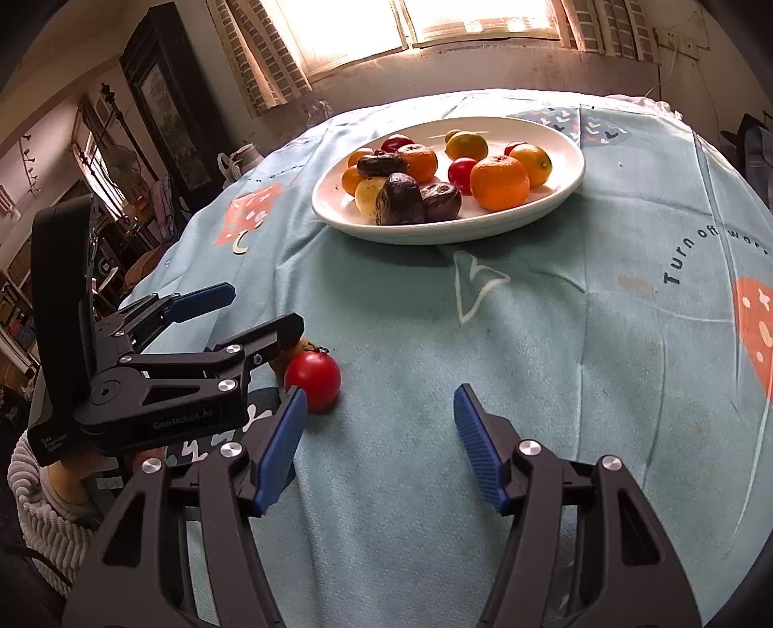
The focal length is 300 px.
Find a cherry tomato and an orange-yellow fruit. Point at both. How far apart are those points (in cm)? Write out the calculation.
Cherry tomato: pixel (312, 371), depth: about 14.4 cm
Orange-yellow fruit: pixel (500, 186), depth: about 18.1 cm
Gap across the image: about 16.6 cm
Depth gap = 18.1 - 14.4 = 3.7 cm
Total distance = sqrt(gap across the image^2 + depth gap^2) = sqrt(16.6^2 + 3.7^2) = 17.0 cm
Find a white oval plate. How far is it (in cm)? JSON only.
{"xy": [334, 206], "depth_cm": 26.5}
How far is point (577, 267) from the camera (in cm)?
14.9
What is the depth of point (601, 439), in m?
0.092
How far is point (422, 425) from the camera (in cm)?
12.8
